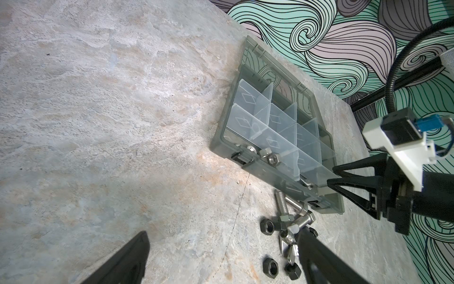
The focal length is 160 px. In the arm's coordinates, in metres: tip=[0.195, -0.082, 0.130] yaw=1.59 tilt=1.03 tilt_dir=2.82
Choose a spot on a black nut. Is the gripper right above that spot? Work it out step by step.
Black nut: pixel (270, 264)
Where the gripper would land: (169, 236)
Gap right in the picture ≈ 0.147 m
Gap up in the picture ≈ -0.037 m
Picture right, in the arm's axes = (cos(yaw), sin(yaw)) = (cos(1.59), sin(1.59)) = (-0.019, 1.000)
Picture up, in the arm's axes = (-sin(yaw), cos(yaw)) = (-1.000, -0.019)
Move = gap right × picture right + gap up × picture up = 0.147 × (-0.019, 1.000) + (-0.037) × (-1.000, -0.019) = (0.034, 0.148) m
Goal = tip + move = (0.195, -0.082) + (0.034, 0.148) = (0.229, 0.066) m
Length of the move = √(0.034² + 0.148²) = 0.152 m
Lined up (within 0.02 m)? 0.152 ≥ 0.02, so no
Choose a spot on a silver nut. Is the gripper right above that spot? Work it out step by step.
Silver nut: pixel (273, 158)
Where the gripper would land: (169, 236)
Gap right in the picture ≈ 0.183 m
Gap up in the picture ≈ 0.128 m
Picture right, in the arm's axes = (cos(yaw), sin(yaw)) = (cos(1.59), sin(1.59)) = (-0.019, 1.000)
Picture up, in the arm's axes = (-sin(yaw), cos(yaw)) = (-1.000, -0.019)
Move = gap right × picture right + gap up × picture up = 0.183 × (-0.019, 1.000) + 0.128 × (-1.000, -0.019) = (-0.131, 0.181) m
Goal = tip + move = (0.195, -0.082) + (-0.131, 0.181) = (0.064, 0.099) m
Length of the move = √((-0.131)² + 0.181²) = 0.223 m
Lined up (within 0.02 m)? 0.223 ≥ 0.02, so no
